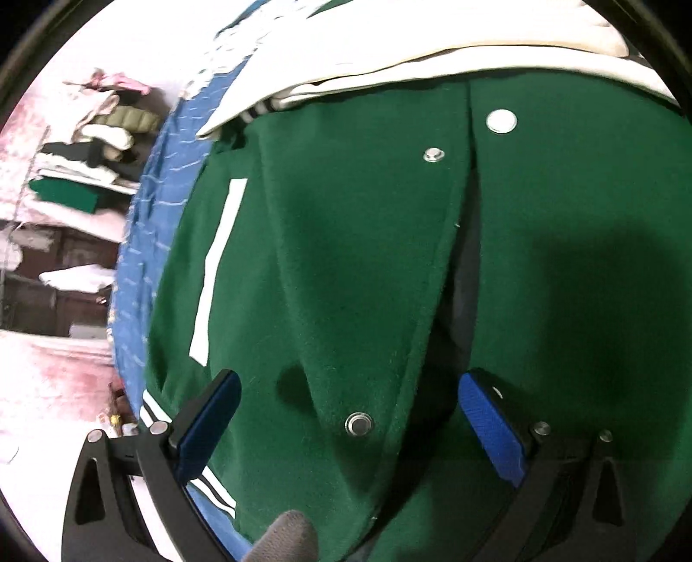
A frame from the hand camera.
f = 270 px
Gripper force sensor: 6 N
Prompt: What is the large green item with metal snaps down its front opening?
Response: a jacket

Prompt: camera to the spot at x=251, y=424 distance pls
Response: 116mm

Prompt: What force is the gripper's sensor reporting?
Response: 6 N

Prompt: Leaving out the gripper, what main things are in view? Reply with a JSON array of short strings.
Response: ["green jacket", "blue patterned sheet", "pile of folded clothes"]

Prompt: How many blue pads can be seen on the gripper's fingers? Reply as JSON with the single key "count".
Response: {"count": 2}

